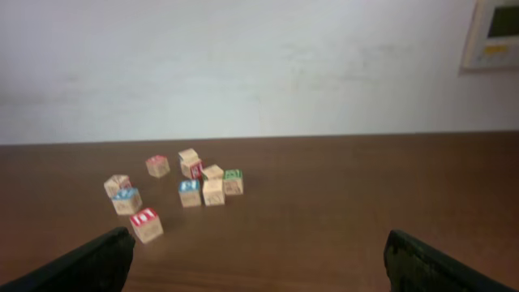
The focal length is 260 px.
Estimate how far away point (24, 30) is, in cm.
60.1
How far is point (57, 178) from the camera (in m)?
0.542
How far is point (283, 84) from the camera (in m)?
0.584
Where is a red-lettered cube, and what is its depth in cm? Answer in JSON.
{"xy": [144, 220], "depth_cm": 35.6}
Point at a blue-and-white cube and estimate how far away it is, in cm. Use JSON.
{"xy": [190, 186], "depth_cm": 42.1}
